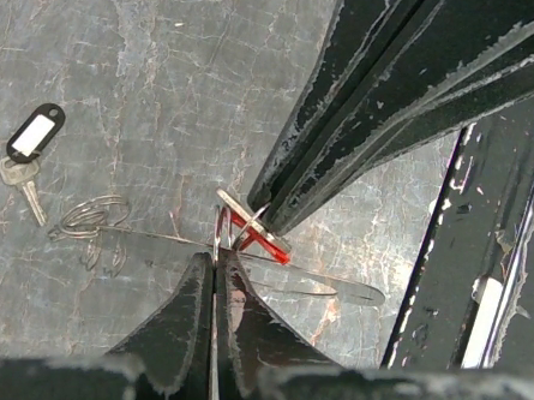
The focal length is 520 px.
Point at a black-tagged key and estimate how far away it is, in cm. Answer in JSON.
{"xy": [35, 135], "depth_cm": 35.2}
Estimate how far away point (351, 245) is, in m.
0.362
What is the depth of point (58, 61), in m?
0.368
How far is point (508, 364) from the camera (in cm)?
35.2
